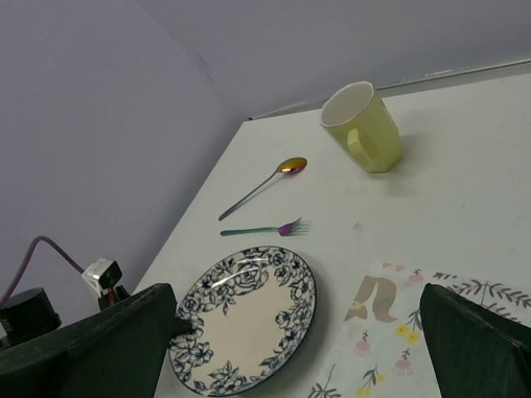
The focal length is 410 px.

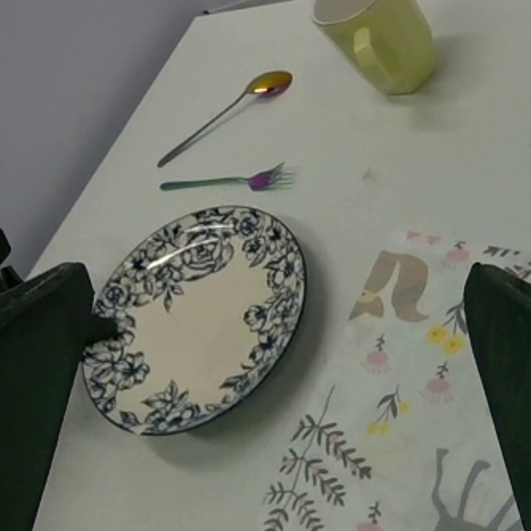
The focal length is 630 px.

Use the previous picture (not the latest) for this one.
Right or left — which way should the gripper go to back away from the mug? left
